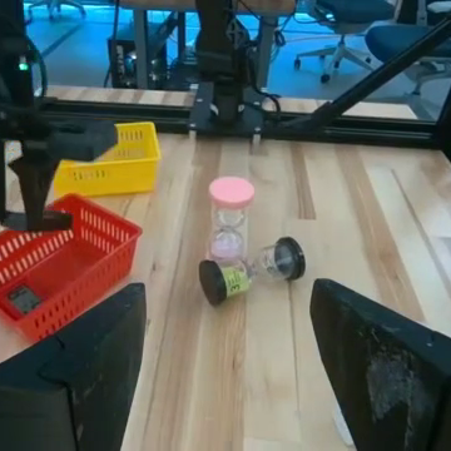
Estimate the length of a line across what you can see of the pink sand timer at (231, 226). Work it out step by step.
Physical span ≈ 8.9 cm
Edge pixels: (231, 177), (231, 259)
Span in the image = 259 - 177 = 82 px
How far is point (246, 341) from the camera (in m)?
0.378
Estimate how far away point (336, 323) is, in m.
0.090
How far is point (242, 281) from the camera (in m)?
0.408
